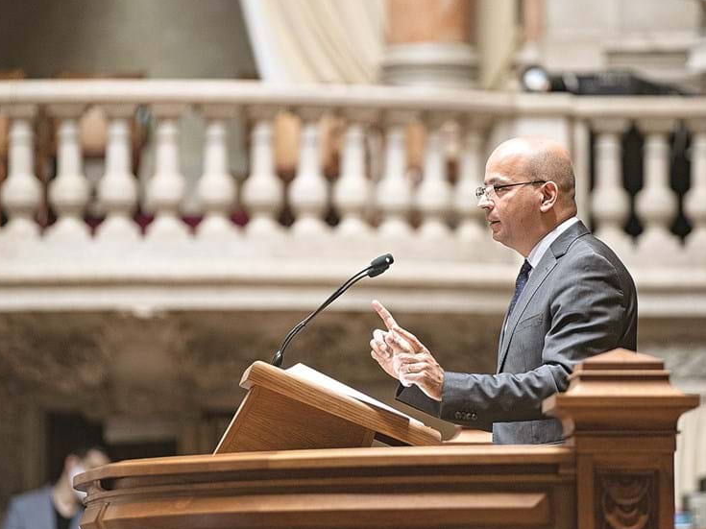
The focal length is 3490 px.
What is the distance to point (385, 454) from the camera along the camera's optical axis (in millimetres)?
5875

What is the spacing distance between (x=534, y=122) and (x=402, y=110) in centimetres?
62

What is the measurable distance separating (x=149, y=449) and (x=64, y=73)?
2583 millimetres

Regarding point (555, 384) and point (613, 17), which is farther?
point (613, 17)

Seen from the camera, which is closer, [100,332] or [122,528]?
[122,528]

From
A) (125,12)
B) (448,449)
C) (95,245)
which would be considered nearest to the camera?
(448,449)

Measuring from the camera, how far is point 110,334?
16.0 meters

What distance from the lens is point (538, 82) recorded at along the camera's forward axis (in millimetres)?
16333

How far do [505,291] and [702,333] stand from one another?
110cm

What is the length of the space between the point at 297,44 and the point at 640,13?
1.87 meters

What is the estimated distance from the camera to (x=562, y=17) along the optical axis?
18.0 m

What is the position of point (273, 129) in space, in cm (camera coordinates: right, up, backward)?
(-36, 61, -1584)

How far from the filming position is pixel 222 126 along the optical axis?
51.9ft

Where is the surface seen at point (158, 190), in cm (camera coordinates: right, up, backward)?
(-87, 33, -1557)

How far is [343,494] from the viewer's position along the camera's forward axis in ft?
19.5

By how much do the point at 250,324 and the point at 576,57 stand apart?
2.91 m

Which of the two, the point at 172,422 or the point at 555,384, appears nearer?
the point at 555,384

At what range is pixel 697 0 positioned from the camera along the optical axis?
56.2ft

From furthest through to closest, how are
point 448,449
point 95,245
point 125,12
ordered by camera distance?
point 125,12 → point 95,245 → point 448,449

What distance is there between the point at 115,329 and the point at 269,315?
2.49 feet

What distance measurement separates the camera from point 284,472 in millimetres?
5995

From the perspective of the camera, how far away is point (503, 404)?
21.7 feet

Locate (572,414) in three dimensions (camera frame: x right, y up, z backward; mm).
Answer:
(364, -249, -5799)
